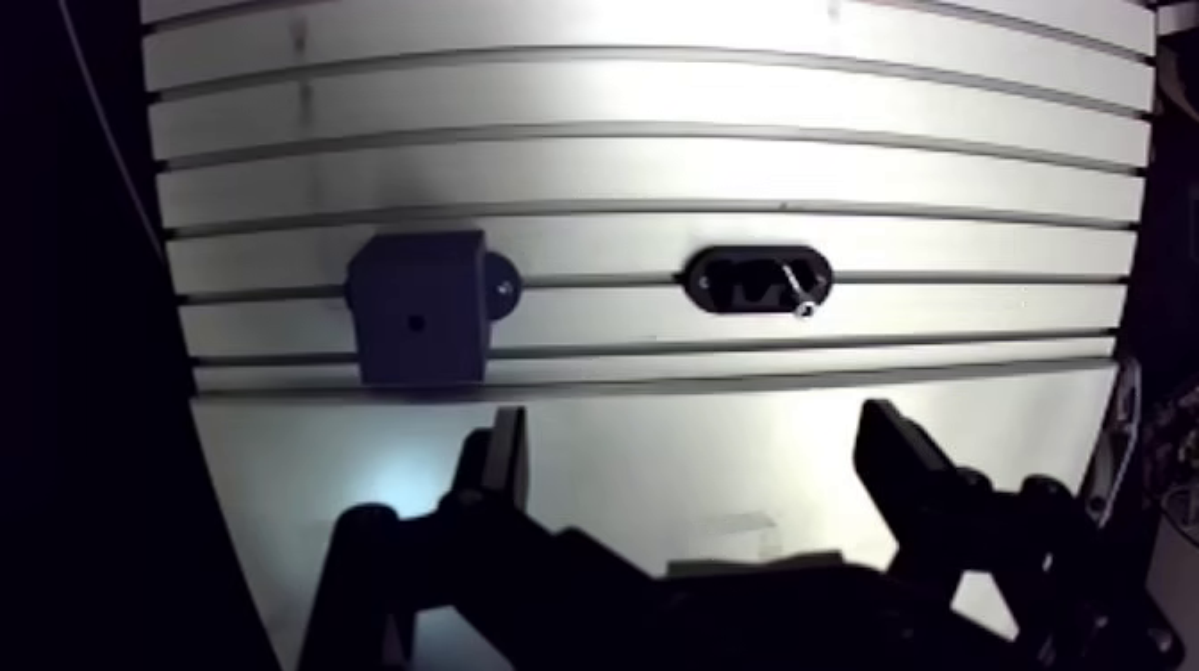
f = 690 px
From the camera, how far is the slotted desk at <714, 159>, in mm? I'd estimate 425 mm.
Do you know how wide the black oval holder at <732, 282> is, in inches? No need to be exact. It measures about 2 in.
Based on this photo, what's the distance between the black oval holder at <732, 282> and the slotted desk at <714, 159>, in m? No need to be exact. It's about 0.08 m.
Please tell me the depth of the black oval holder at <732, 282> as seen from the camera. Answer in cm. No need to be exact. Around 44 cm.
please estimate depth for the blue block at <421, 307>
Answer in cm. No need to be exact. 38 cm from the camera.
